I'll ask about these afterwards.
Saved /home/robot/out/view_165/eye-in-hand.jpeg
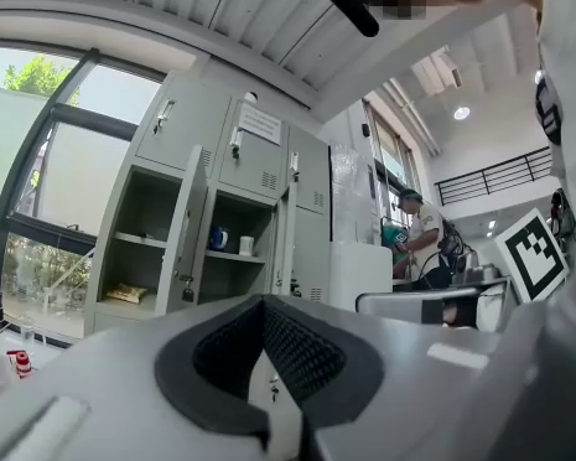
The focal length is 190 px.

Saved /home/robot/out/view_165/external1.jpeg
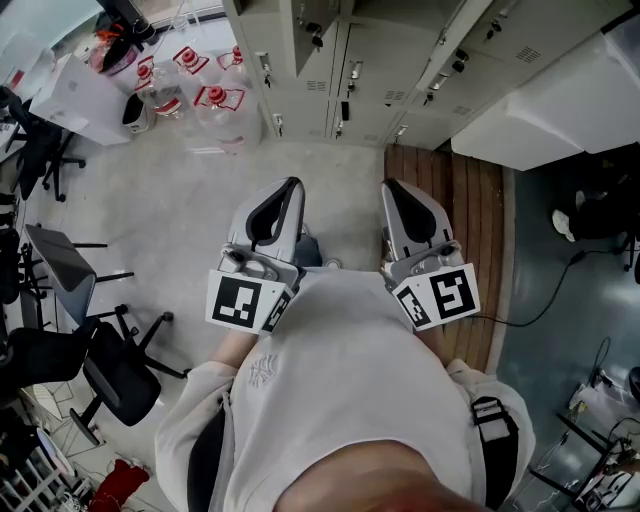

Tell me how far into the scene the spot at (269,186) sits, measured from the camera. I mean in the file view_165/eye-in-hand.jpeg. approx. 74.2 cm
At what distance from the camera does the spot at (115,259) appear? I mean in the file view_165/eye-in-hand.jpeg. approx. 48.2 cm
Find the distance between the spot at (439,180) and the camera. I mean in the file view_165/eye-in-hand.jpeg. approx. 550.5 cm
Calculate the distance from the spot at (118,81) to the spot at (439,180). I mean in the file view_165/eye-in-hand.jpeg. approx. 814.7 cm
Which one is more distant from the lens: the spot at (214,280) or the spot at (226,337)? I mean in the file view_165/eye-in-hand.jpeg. the spot at (214,280)
